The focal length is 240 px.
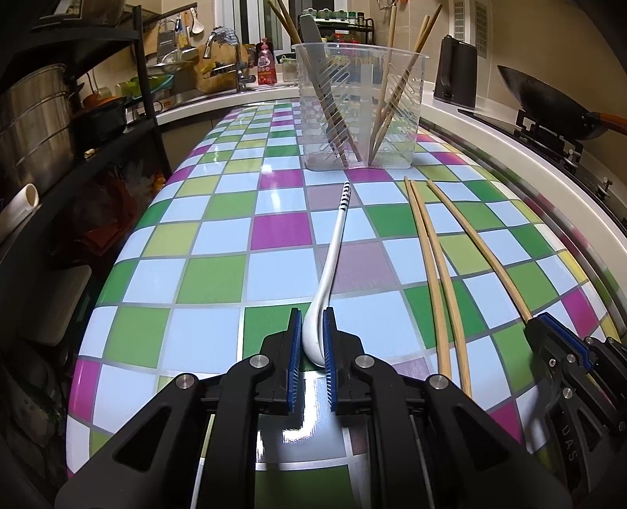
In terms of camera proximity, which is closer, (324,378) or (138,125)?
(324,378)

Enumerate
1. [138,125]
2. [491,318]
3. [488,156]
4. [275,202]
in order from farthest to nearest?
[138,125] → [488,156] → [275,202] → [491,318]

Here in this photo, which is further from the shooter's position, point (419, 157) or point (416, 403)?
point (419, 157)

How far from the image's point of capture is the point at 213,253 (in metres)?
0.175

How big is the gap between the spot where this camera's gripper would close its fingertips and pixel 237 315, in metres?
0.046

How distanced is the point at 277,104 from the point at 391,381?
752 millimetres

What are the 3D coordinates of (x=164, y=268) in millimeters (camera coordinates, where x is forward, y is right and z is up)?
(163, -117, -11)

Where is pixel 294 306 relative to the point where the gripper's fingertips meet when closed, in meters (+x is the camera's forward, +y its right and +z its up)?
(0.012, -0.011, 0.004)

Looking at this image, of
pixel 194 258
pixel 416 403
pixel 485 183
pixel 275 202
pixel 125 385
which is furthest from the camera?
pixel 485 183

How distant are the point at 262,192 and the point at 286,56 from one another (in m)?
1.313

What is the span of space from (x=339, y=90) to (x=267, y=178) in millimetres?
130

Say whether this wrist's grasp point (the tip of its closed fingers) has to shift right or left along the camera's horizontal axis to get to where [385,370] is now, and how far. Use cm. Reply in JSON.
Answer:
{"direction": "right", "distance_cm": 2.5}

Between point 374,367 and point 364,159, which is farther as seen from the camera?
point 364,159

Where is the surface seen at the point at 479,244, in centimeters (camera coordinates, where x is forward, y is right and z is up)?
(17.5, 14.4, 0.9)

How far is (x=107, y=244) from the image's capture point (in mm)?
473

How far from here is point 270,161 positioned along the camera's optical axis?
30.0 centimetres

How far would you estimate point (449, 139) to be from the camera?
40.9 cm

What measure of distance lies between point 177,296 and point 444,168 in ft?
1.125

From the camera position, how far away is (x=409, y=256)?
0.555 feet

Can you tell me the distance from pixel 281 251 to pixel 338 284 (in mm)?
51

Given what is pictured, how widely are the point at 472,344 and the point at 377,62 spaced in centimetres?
26.9

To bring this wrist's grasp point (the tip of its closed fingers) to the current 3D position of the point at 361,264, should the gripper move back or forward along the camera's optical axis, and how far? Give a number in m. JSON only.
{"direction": "forward", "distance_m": 0.034}

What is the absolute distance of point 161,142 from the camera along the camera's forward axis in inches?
27.62

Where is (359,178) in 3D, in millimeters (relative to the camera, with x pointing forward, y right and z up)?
(259, 51, 86)

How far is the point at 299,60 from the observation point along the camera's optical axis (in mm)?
189

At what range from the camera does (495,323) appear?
122mm

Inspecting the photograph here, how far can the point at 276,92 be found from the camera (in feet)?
2.263
